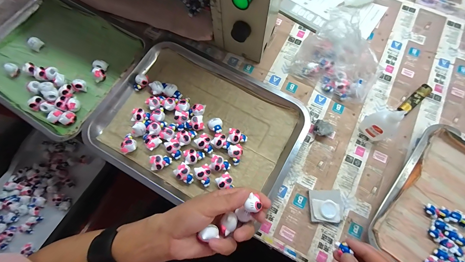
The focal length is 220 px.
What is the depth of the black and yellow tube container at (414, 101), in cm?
41.0
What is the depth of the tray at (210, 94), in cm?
39.5
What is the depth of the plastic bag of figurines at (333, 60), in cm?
39.8
